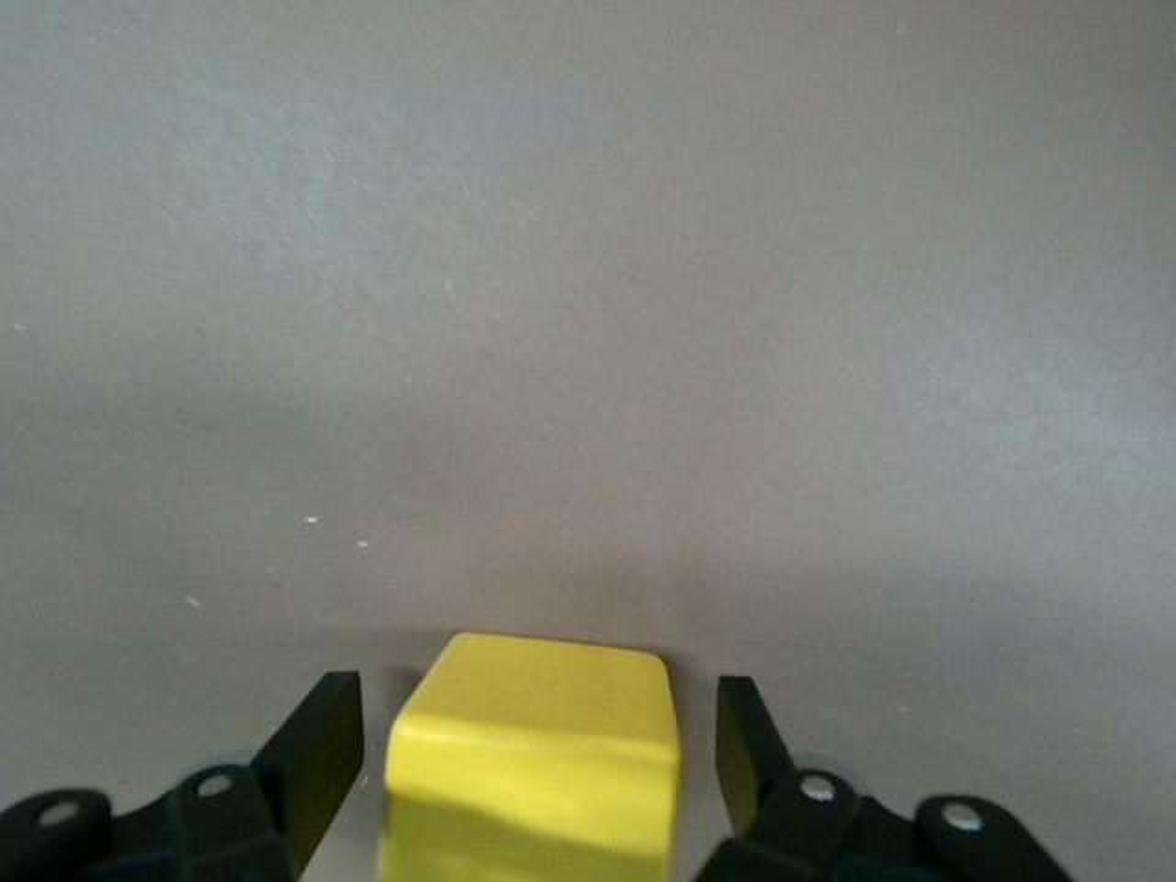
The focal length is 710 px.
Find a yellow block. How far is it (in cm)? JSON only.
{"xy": [537, 754], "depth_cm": 11.8}
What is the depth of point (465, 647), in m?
0.157
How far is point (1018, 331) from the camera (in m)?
0.158
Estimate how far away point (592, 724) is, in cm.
12.6
